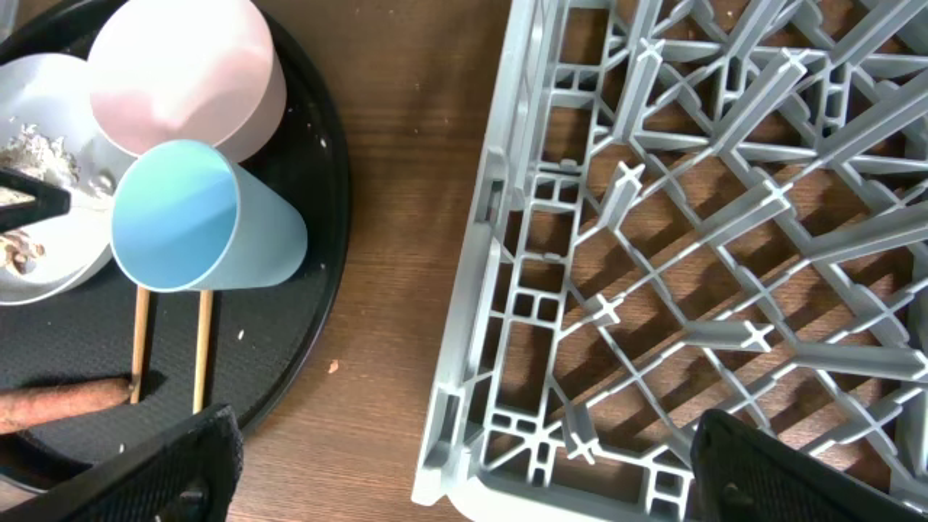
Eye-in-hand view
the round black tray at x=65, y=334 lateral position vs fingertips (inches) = 11 left
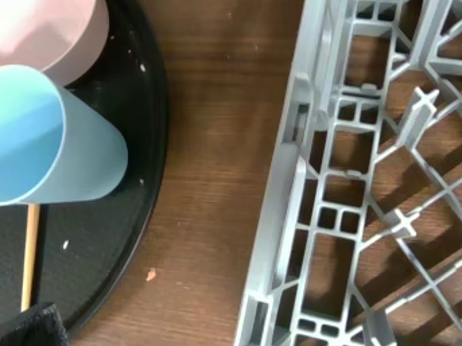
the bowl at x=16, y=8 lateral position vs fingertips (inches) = 8 left
